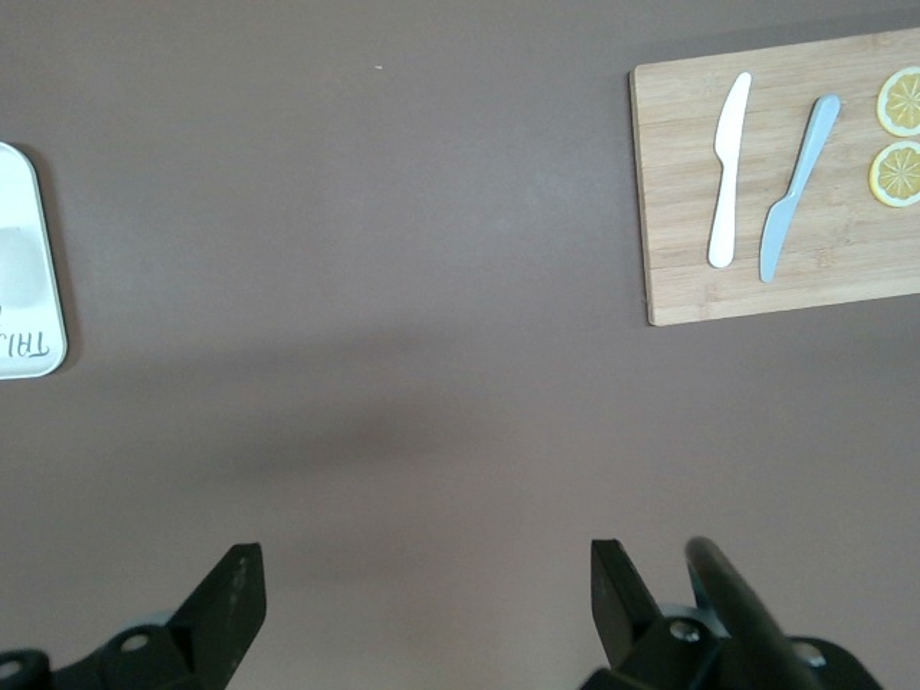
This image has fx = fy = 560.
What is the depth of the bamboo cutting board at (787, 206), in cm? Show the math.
Physical span ≈ 23.7 cm
Endpoints: (769, 49), (800, 306)
Span in pixels = sqrt((800 - 769)^2 + (306 - 49)^2) = 259 px
Distance from the camera = focal length * physical span / span in pixels = 560 * 23.7 / 259 = 51.2 cm
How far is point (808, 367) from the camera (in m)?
0.552
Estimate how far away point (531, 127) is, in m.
0.515
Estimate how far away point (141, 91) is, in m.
0.505
